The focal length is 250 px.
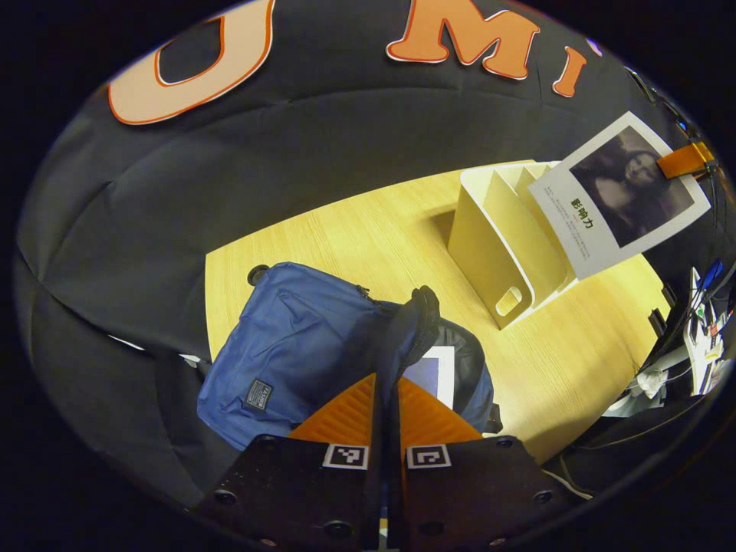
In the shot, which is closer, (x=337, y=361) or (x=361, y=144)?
(x=337, y=361)

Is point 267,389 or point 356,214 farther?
point 356,214

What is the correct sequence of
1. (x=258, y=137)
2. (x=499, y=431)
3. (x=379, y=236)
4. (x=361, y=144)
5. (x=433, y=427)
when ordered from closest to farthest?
(x=433, y=427)
(x=499, y=431)
(x=258, y=137)
(x=361, y=144)
(x=379, y=236)

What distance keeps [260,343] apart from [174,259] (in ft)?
1.262

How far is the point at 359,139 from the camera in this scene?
0.408 m

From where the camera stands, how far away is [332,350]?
1.004ft

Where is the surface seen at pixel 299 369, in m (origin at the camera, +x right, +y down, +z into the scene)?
(-0.091, 0.139, 0.289)

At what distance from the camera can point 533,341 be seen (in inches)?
14.08

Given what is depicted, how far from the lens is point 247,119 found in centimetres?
27.3

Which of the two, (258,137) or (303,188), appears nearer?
(258,137)

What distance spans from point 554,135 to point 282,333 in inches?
40.55

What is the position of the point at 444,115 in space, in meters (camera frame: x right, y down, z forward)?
(0.157, -0.389, 0.392)

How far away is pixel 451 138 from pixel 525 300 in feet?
1.497

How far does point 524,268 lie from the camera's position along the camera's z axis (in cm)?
37.0

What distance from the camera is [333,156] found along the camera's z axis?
1.405ft

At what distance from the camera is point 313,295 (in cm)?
34.7

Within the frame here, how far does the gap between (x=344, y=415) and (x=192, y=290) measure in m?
0.621

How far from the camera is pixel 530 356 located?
13.54 inches

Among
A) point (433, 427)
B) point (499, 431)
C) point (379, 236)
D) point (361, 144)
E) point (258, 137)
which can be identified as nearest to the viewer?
point (433, 427)

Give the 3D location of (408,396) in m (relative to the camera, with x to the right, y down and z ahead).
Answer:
(0.020, 0.071, 0.111)

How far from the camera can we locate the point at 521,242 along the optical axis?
35.2 cm

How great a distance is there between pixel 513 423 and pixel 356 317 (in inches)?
13.41

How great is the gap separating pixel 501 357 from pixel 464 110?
0.578m
